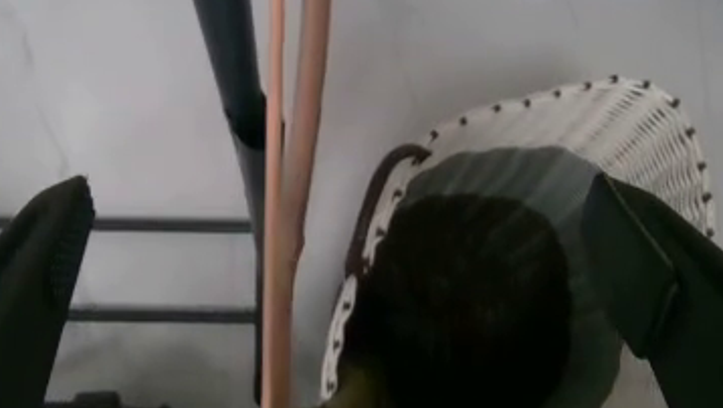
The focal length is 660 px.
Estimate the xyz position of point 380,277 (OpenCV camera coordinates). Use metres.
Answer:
(0.025, 0.112, 1.010)

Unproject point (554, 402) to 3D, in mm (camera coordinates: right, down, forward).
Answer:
(234, 245, 832)

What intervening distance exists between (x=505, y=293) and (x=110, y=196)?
64.1cm

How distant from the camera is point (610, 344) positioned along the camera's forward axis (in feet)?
2.539

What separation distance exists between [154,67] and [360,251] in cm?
67.5

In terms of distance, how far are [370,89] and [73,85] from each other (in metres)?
0.500

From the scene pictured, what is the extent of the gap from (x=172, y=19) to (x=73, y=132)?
0.256m

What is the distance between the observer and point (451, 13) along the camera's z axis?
1.155 m

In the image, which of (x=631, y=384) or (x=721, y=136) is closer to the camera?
(x=631, y=384)

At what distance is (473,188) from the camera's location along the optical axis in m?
0.904

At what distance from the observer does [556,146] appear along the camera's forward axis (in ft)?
2.604

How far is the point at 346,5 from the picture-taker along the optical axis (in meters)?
1.130

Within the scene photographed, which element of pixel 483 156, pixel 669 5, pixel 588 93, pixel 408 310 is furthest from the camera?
pixel 669 5

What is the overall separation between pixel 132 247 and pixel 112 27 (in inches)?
15.02

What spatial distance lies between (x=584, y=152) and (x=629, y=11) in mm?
534

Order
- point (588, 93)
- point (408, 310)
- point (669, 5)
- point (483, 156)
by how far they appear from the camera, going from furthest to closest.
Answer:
point (669, 5) → point (408, 310) → point (483, 156) → point (588, 93)

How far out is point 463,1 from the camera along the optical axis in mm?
1162

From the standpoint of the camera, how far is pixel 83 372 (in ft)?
3.171

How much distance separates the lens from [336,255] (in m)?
1.045

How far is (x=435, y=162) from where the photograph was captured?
721mm

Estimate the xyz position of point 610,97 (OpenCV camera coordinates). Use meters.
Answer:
(0.248, -0.107, 0.688)

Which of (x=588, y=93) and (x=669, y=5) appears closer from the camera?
(x=588, y=93)

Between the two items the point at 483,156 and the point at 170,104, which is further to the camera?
the point at 170,104
